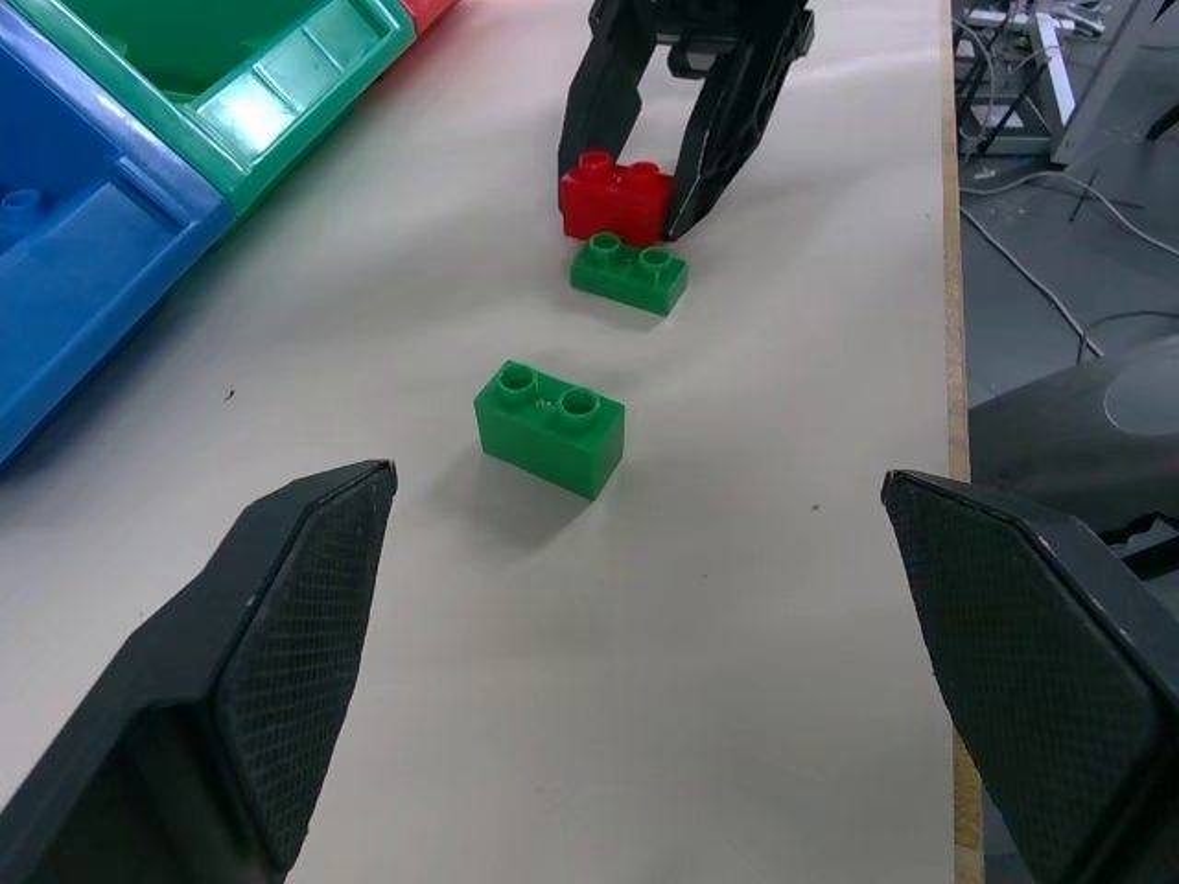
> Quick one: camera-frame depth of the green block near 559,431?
0.165 m
